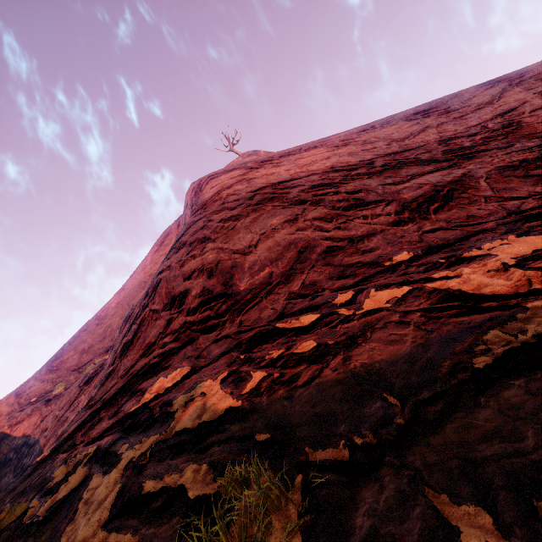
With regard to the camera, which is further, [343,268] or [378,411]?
[343,268]

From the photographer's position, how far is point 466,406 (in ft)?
3.75

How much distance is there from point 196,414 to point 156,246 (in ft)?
54.4

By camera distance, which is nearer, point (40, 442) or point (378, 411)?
point (378, 411)

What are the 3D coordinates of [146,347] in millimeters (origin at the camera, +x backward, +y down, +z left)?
(-4441, 1256, 2033)

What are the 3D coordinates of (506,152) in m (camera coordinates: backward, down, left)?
(-4.85, -2.11, -4.21)

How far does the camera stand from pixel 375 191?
4.85 m

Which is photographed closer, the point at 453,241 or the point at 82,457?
the point at 82,457

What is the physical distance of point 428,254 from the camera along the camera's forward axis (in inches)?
117

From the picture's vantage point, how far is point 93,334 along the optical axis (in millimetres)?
16516

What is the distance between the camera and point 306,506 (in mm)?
1052

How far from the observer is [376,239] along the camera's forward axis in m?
3.80

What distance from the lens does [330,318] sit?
246 cm

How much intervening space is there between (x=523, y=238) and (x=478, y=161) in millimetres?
3282

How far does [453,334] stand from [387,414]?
2.18 ft

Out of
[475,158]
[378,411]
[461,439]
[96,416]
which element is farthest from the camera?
[475,158]

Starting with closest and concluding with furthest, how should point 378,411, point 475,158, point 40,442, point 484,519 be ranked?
point 484,519 < point 378,411 < point 475,158 < point 40,442

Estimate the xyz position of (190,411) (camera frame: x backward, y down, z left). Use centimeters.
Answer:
(-211, 109, 62)

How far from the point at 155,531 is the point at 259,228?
14.2ft

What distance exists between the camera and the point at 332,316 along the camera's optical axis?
2502 millimetres

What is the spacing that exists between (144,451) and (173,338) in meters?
2.26

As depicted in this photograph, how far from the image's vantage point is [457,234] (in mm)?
3203

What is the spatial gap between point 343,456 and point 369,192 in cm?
455
